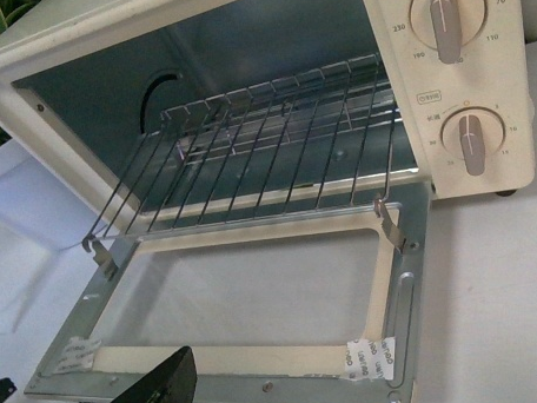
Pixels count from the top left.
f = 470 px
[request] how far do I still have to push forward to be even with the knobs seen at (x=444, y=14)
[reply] approx. 156 millimetres
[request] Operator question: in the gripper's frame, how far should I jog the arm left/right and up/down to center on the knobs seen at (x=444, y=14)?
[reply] 38 millimetres right / 58 millimetres up
